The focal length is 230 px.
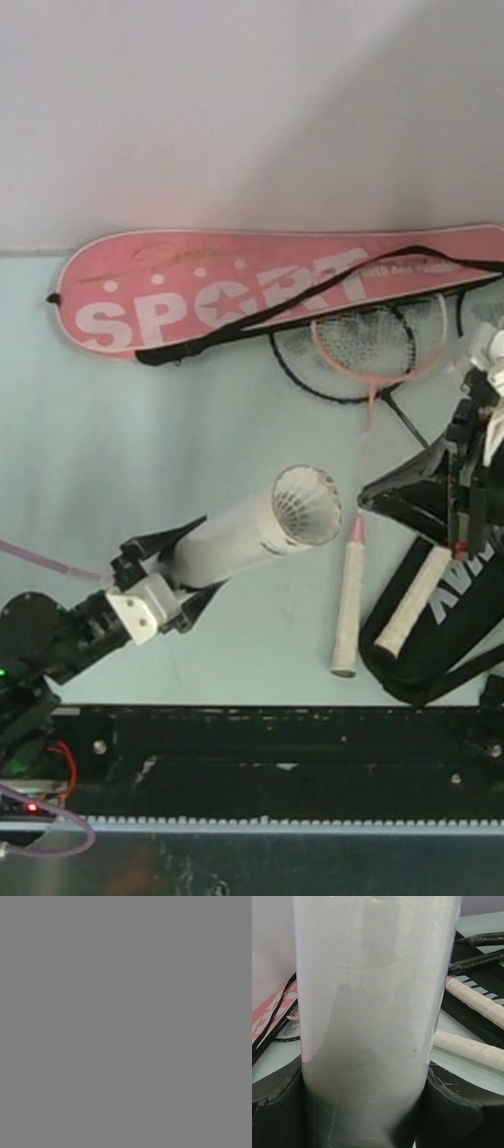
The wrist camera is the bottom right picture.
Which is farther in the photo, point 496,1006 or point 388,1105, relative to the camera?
point 496,1006

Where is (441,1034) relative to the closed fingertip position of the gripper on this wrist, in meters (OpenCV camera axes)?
(0.104, 0.001, 0.196)

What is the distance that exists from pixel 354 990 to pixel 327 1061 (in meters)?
0.027

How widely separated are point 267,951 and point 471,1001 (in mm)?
604

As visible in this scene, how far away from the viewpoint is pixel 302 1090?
0.294ft

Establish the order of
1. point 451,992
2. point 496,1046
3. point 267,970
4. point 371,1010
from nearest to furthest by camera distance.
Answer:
point 371,1010 → point 496,1046 → point 451,992 → point 267,970

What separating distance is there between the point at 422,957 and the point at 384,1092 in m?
0.047

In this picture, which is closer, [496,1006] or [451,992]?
[496,1006]

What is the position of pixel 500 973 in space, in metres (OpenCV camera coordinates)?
(0.224, -0.089, 0.422)

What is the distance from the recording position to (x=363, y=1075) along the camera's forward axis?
7.6 cm

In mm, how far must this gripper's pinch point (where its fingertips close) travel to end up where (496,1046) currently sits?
234

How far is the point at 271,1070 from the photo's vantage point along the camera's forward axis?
45.2 centimetres

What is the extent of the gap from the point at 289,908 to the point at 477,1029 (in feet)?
2.218

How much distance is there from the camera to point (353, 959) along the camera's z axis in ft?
0.205

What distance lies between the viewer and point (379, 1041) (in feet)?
0.235

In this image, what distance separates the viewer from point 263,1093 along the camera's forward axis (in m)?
0.070

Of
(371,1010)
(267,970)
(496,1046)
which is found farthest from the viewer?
(267,970)

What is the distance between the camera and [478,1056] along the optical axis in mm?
302

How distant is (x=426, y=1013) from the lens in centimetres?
7.6

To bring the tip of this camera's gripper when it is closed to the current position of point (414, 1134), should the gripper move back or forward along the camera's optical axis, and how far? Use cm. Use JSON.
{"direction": "back", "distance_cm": 4.8}

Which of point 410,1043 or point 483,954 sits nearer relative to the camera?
point 410,1043

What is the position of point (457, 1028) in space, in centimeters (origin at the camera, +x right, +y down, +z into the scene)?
(12.7, 1.0, 36.7)

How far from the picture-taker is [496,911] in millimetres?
660

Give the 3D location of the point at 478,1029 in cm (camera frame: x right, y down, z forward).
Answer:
(14.9, 1.1, 34.0)

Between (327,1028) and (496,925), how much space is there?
0.621 metres

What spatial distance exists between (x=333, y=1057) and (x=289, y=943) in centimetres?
75.3

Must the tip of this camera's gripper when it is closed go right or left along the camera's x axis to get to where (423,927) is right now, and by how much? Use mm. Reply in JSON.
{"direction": "right", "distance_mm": 22}
